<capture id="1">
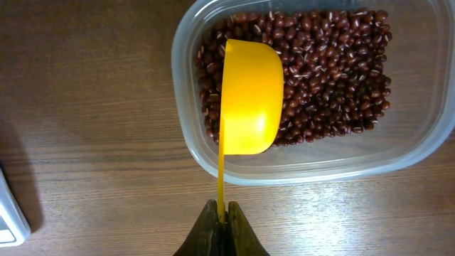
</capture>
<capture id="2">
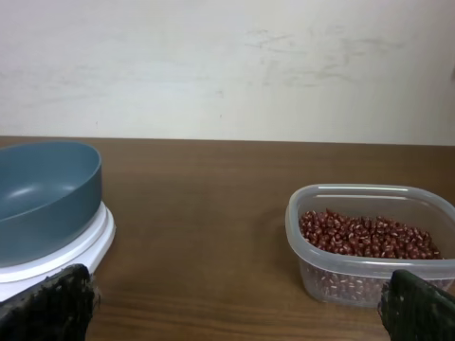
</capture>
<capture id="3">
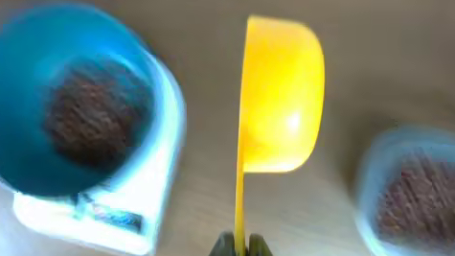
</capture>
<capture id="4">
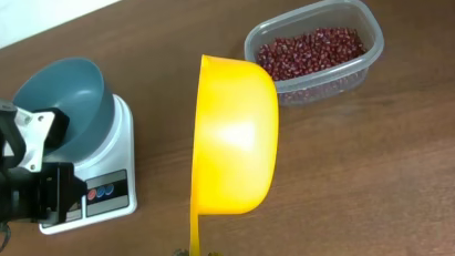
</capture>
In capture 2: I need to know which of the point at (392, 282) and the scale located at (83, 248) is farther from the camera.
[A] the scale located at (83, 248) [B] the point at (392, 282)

[A] the scale located at (83, 248)

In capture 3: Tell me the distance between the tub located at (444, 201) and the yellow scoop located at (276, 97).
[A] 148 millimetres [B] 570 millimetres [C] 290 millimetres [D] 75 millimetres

[C] 290 millimetres

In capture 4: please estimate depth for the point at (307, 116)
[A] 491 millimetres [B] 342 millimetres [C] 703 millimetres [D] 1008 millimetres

[A] 491 millimetres

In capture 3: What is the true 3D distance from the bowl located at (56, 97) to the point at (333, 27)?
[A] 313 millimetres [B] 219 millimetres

[A] 313 millimetres

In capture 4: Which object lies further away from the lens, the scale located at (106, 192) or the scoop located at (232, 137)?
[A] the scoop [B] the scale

[B] the scale

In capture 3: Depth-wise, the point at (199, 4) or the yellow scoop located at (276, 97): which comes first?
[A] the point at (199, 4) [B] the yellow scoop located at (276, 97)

[B] the yellow scoop located at (276, 97)

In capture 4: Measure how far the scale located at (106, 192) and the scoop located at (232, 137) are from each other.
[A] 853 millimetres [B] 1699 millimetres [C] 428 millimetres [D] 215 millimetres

[C] 428 millimetres

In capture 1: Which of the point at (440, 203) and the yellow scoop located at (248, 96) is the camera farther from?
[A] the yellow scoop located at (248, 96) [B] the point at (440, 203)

[B] the point at (440, 203)

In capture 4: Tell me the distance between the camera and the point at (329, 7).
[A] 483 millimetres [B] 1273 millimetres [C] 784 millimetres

[A] 483 millimetres

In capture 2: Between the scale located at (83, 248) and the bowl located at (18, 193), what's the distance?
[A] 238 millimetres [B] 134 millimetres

[B] 134 millimetres

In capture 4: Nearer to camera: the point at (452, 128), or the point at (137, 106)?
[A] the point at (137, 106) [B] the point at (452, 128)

[B] the point at (452, 128)

